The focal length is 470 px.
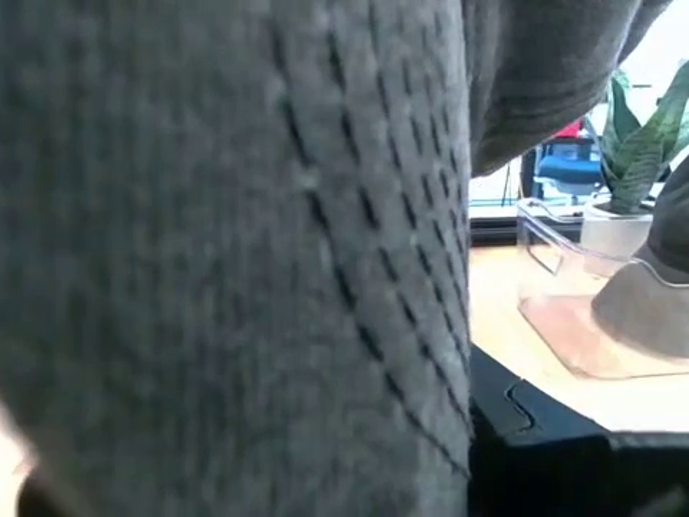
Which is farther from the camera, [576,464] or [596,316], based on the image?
[596,316]

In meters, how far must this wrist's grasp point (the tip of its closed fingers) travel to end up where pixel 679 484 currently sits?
0.075

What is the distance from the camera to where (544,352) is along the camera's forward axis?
0.391 metres

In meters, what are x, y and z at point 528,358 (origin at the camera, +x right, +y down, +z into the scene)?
(0.157, 0.085, 0.383)

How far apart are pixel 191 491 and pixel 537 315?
0.451m

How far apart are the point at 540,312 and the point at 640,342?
0.095 metres

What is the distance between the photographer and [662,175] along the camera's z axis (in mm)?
501

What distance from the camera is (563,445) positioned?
41 mm

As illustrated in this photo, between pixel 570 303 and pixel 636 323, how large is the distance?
0.051 metres

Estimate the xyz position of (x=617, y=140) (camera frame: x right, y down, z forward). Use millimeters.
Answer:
(307, -133, 498)

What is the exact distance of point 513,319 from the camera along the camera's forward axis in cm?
44.6

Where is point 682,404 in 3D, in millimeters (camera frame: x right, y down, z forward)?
(250, 108, 324)

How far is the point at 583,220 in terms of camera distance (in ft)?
1.734

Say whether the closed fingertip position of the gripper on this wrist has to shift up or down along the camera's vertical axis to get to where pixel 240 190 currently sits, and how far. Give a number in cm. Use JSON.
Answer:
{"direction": "up", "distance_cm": 2.5}

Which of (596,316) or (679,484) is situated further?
(596,316)

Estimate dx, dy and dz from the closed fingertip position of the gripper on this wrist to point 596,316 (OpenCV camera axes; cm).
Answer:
(18.7, 2.8, 25.6)

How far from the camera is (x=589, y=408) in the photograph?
322 mm

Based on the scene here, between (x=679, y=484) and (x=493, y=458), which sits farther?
(x=493, y=458)

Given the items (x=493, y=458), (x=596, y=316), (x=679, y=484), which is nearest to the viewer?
(x=679, y=484)

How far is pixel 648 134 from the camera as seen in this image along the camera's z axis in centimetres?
47.8

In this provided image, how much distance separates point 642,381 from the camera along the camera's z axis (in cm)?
35.0

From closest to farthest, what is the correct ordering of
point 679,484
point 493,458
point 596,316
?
point 679,484, point 493,458, point 596,316

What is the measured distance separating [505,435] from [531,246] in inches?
15.30

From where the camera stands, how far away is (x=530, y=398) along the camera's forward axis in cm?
6.6

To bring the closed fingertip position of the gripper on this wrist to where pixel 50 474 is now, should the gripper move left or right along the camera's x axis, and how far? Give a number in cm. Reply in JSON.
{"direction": "left", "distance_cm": 4.0}

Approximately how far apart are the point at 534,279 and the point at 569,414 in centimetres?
38.8

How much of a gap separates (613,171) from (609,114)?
0.064 meters
